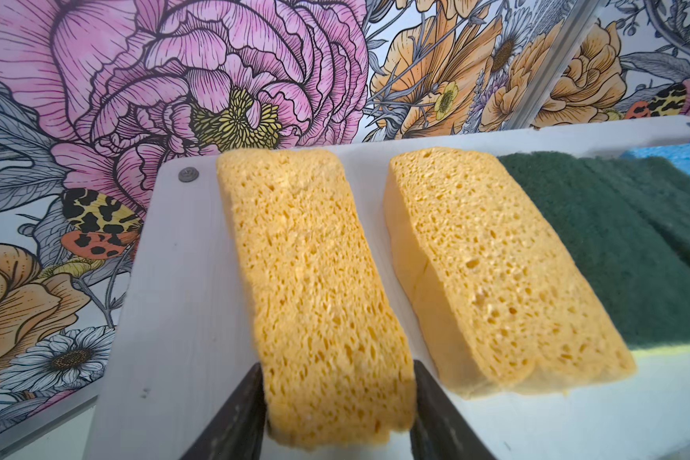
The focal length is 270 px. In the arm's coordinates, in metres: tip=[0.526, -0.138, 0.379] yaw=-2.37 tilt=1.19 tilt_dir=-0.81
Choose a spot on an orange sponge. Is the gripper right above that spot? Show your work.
Orange sponge: at (309, 266)
Going straight down, the gripper lands at: (336, 381)
Error right in the image ~ -0.011 m
Error up in the image ~ 0.029 m
Image right, in the arm's axes = (cos(yaw), sin(yaw)) = (cos(-2.37), sin(-2.37)) = (-0.717, -0.697)
Image up, in the arm's axes = (-sin(yaw), cos(yaw)) = (0.697, -0.717)
Move = error right * image right + error up * image up = -0.011 * (-0.717, -0.697) + 0.029 * (0.697, -0.717) = (0.028, -0.013) m
Goal = tip + move = (0.526, -0.138) + (0.028, -0.013) = (0.554, -0.151) m
Distance to move = sqrt(0.028**2 + (-0.013)**2) = 0.031 m
Lined up (within 0.02 m)? 0.031 >= 0.02, so no
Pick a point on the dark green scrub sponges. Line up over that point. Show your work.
Dark green scrub sponges: at (624, 244)
Going straight down, the gripper lands at: (336, 381)
Error right in the image ~ 0.140 m
Error up in the image ~ 0.054 m
Image right, in the arm's axes = (cos(yaw), sin(yaw)) = (cos(-2.37), sin(-2.37)) = (-0.717, -0.697)
Image up, in the arm's axes = (-sin(yaw), cos(yaw)) = (0.697, -0.717)
Move = error right * image right + error up * image up = 0.140 * (-0.717, -0.697) + 0.054 * (0.697, -0.717) = (-0.063, -0.136) m
Goal = tip + move = (0.526, -0.138) + (-0.063, -0.136) = (0.463, -0.274) m
Distance to move = sqrt((-0.063)**2 + (-0.136)**2) = 0.150 m
Lined up already (within 0.02 m)? 0.150 >= 0.02, so no
